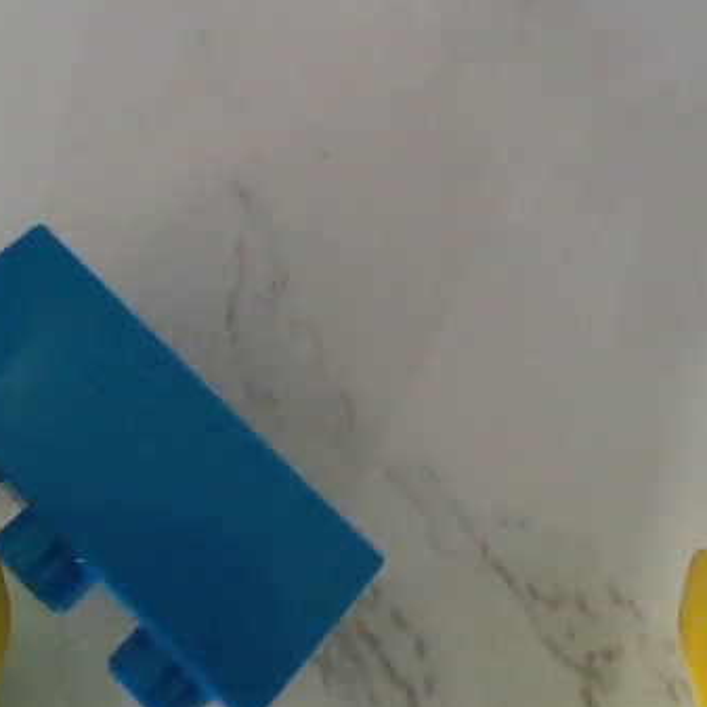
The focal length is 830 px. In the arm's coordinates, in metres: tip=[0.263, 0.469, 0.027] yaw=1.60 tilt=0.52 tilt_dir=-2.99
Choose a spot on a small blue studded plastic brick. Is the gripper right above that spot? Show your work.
Small blue studded plastic brick: at (131, 475)
Where the gripper would land: (344, 589)
Gap right in the picture ≈ -0.019 m
Gap up in the picture ≈ 0.016 m
Picture right, in the arm's axes = (cos(yaw), sin(yaw)) = (cos(1.60), sin(1.60)) = (-0.029, 1.000)
Picture up, in the arm's axes = (-sin(yaw), cos(yaw)) = (-1.000, -0.029)
Move = gap right × picture right + gap up × picture up = -0.019 × (-0.029, 1.000) + 0.016 × (-1.000, -0.029) = (-0.015, -0.019) m
Goal = tip + move = (0.263, 0.469) + (-0.015, -0.019) = (0.248, 0.450) m
Length of the move = √((-0.015)² + (-0.019)²) = 0.024 m
Lined up (within 0.02 m)? 0.024 ≥ 0.02, so no
